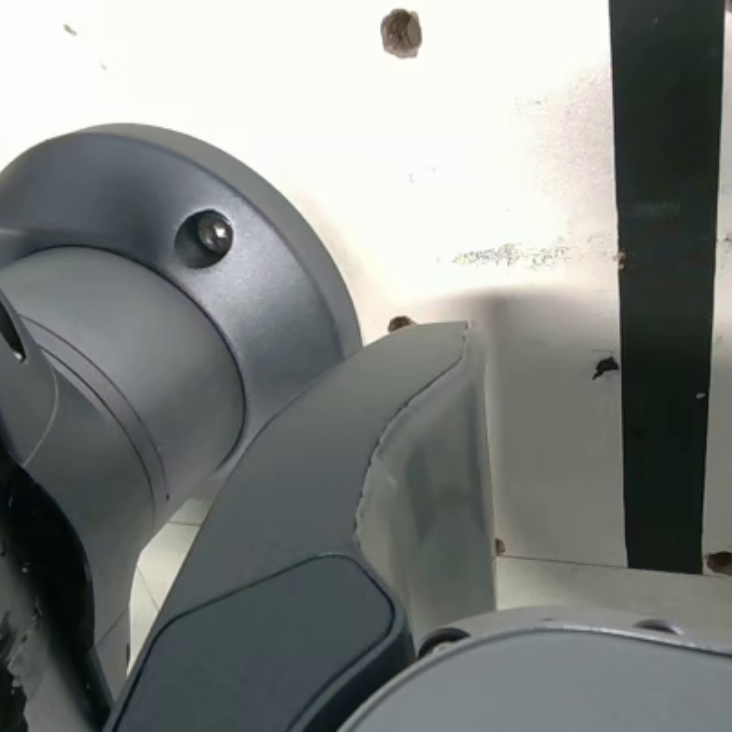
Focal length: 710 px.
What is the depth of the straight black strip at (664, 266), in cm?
14.8
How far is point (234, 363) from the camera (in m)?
0.164
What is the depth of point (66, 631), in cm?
12.6
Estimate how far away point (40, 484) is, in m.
0.114
